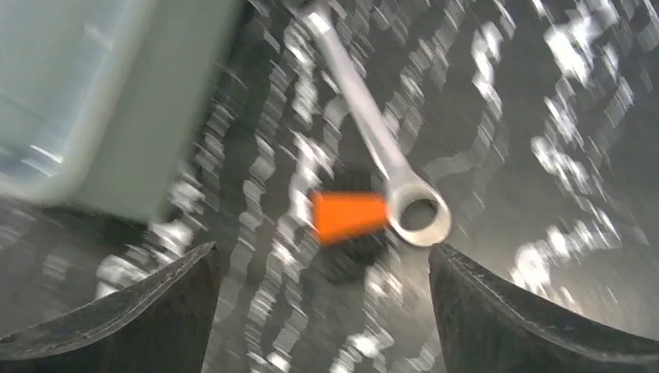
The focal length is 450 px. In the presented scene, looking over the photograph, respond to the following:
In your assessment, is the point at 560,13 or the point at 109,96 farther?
the point at 560,13

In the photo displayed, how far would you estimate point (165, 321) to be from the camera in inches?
3.89

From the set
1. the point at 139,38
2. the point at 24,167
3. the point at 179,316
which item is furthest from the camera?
the point at 139,38

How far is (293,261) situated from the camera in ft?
0.99

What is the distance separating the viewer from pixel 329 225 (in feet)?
0.96

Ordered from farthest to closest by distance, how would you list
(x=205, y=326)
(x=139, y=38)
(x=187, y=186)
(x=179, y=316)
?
(x=187, y=186) > (x=139, y=38) > (x=205, y=326) > (x=179, y=316)

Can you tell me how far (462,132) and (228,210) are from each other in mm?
172

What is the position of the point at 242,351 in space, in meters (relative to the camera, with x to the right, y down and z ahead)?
(-0.056, 0.107, 0.290)

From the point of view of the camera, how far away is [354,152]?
31.7 centimetres

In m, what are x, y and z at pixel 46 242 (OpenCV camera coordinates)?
(-0.232, 0.046, 0.366)

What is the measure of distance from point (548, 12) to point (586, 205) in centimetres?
14.0

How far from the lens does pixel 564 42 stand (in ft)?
0.99

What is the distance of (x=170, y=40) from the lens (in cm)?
28.4

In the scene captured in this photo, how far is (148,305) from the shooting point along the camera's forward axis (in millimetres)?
91

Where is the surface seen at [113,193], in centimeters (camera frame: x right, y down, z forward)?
(-13.2, 0.5, 27.4)

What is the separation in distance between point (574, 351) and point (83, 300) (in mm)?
358

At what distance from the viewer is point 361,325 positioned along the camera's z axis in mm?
275

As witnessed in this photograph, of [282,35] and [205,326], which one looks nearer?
[205,326]

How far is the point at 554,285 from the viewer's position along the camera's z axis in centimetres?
25.4

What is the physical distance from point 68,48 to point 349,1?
0.696 ft

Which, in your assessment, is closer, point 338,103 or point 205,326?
point 205,326

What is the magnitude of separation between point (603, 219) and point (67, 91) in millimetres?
306

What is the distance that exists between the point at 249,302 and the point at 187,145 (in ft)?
0.41
